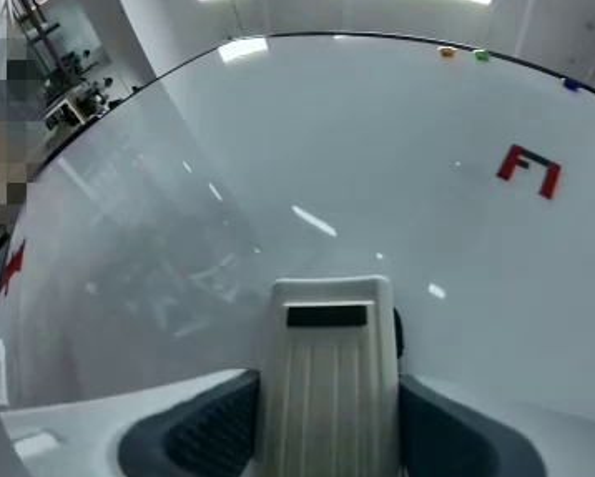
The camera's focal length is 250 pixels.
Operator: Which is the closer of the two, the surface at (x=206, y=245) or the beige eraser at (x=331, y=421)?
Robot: beige eraser at (x=331, y=421)
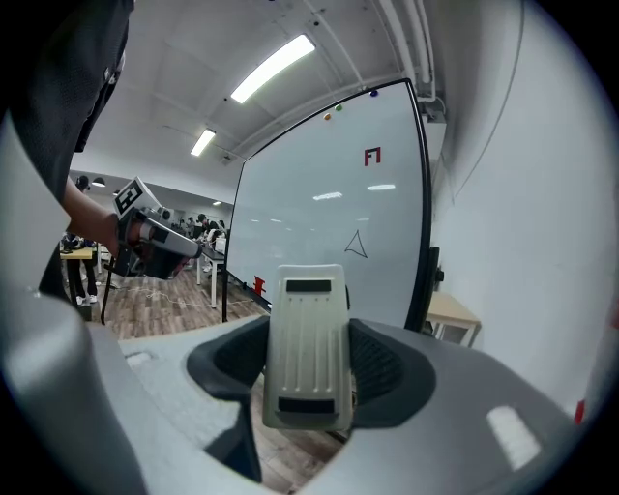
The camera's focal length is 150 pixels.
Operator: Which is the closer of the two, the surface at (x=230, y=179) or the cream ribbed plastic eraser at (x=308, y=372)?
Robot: cream ribbed plastic eraser at (x=308, y=372)
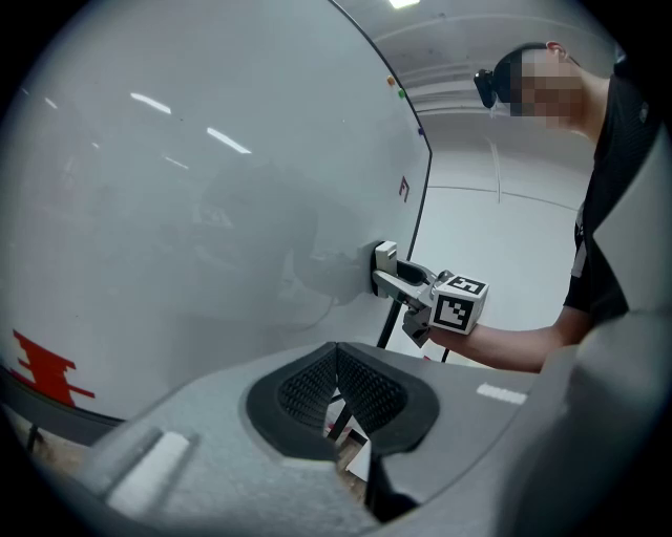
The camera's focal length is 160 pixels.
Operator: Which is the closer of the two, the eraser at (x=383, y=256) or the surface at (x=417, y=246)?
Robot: eraser at (x=383, y=256)
